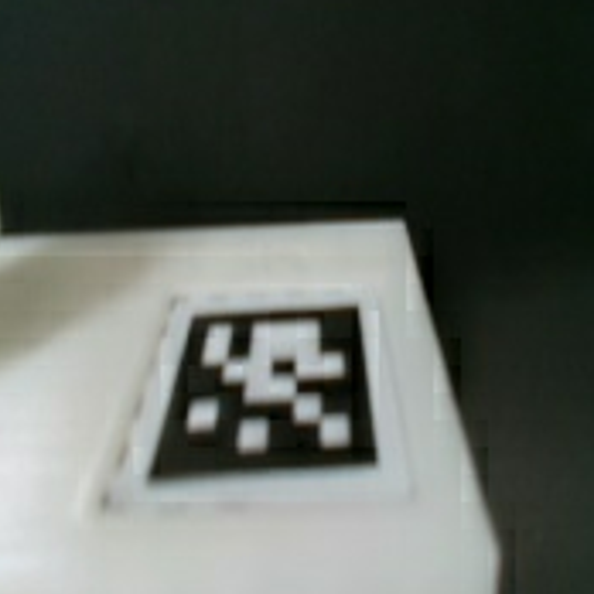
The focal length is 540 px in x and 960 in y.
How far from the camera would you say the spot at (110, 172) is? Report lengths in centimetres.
Approximately 8.9 centimetres.
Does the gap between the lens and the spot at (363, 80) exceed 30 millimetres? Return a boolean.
true
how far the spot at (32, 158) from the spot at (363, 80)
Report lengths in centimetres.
Around 5.4 centimetres, point to point.
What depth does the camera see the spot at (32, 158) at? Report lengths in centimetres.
Roughly 9.0 centimetres from the viewpoint.
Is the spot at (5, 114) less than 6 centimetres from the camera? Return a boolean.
false
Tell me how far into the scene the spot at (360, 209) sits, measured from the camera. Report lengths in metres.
It's about 0.087 metres away.
